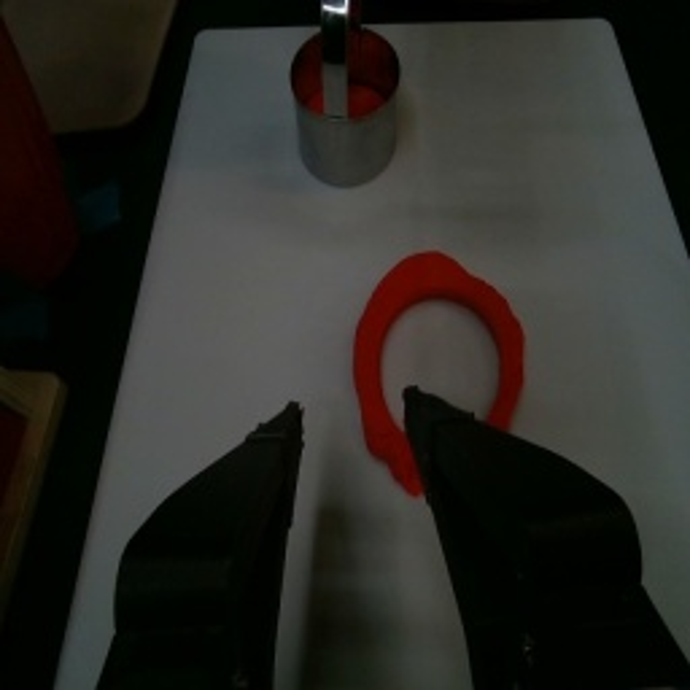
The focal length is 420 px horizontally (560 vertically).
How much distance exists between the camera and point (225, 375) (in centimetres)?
19.0

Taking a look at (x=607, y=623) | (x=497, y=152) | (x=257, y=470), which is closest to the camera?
(x=607, y=623)

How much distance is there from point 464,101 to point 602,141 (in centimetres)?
7.6

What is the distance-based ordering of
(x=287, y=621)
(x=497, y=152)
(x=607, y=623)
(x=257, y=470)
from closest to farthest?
(x=607, y=623)
(x=257, y=470)
(x=287, y=621)
(x=497, y=152)

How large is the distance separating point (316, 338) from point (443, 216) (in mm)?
81

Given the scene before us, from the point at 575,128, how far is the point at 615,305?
0.283ft

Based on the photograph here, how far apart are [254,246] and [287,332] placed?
0.042 m

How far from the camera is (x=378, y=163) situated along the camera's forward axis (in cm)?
22.0

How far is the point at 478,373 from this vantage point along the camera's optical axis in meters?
0.186

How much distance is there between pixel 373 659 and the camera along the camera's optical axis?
15.0 centimetres

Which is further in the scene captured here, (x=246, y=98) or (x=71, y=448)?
(x=246, y=98)

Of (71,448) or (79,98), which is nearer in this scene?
(71,448)

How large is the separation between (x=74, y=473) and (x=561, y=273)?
0.759ft

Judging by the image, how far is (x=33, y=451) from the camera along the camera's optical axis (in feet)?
0.570

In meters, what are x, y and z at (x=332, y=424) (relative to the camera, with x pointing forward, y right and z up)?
(0.180, -0.005, -0.025)

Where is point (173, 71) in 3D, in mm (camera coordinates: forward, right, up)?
(268, -110, 132)

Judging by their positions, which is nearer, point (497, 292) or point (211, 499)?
point (211, 499)

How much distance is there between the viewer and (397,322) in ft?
0.643

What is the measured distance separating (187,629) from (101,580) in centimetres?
12.0

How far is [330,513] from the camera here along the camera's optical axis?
16.8 cm

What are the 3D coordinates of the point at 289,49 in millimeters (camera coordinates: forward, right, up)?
(266, -35, 141)

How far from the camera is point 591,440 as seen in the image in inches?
6.81

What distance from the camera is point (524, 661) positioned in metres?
0.077
